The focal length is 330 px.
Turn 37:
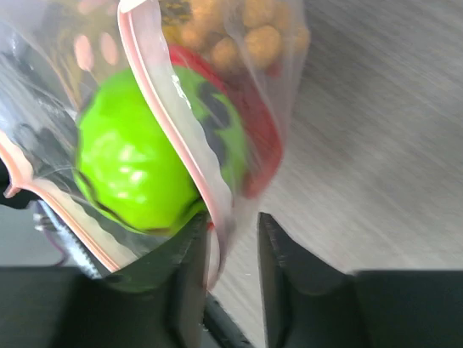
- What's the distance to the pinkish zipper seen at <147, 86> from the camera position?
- Around 11.6 centimeters.
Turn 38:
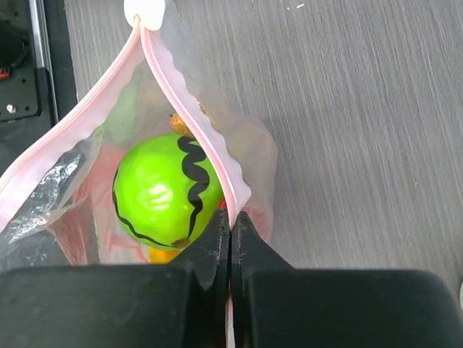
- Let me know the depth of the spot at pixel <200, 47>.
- Around 46.9 centimeters.
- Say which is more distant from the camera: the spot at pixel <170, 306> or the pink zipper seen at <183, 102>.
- The pink zipper seen at <183, 102>.
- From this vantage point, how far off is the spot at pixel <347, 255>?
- Around 43.3 centimeters.
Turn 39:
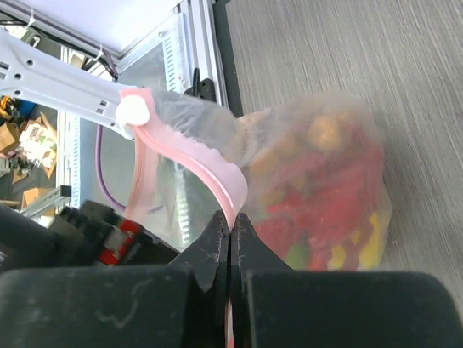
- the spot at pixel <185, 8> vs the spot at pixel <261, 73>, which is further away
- The spot at pixel <185, 8>.
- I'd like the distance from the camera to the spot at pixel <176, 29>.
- Around 68.4 centimeters.
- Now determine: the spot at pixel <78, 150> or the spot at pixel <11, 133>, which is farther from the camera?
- The spot at pixel <11, 133>.
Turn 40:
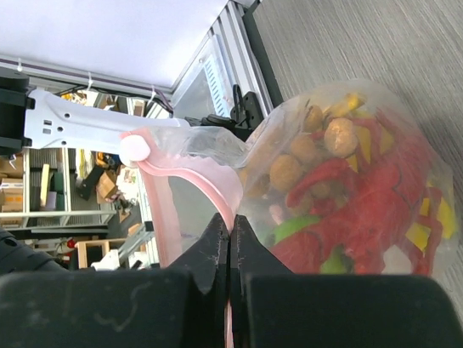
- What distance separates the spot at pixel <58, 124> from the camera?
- Around 39.8 centimeters.
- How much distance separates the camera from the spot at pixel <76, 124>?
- Around 40.7 centimeters.
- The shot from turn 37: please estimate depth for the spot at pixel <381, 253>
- Around 31.6 centimeters.
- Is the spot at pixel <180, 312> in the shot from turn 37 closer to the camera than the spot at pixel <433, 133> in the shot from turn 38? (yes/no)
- Yes.
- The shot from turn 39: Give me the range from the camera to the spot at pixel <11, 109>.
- Around 267.5 centimeters.
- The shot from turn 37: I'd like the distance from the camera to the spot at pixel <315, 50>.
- Around 34.5 centimeters.
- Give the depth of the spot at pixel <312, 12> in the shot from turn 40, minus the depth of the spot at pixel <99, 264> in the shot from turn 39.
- 34.4 centimeters.
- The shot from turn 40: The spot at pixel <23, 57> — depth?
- Around 65.7 centimeters.
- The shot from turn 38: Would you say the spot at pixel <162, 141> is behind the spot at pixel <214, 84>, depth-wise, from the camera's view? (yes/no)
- No.
